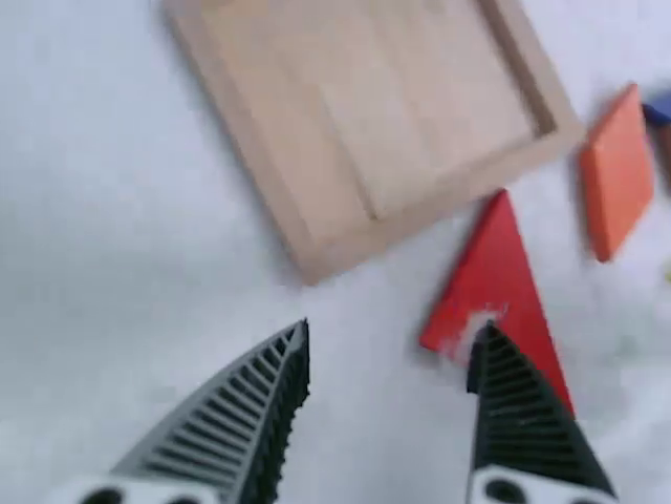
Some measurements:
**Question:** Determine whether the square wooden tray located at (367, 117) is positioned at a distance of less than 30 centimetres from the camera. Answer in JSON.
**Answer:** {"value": true}

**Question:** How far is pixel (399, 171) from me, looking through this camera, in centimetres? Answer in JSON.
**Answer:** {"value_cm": 17.3}

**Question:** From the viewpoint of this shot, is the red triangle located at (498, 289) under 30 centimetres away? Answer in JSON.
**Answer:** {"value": true}

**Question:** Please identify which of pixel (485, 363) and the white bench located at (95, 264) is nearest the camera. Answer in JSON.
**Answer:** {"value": "pixel (485, 363)"}

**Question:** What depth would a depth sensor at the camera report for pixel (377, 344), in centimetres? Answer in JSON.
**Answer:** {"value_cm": 17.7}

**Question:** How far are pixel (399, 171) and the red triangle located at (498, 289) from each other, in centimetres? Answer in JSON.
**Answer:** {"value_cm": 5.9}

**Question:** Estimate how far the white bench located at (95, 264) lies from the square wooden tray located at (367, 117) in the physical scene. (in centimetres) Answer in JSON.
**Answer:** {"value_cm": 10.9}

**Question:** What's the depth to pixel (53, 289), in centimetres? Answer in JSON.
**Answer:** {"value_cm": 16.3}

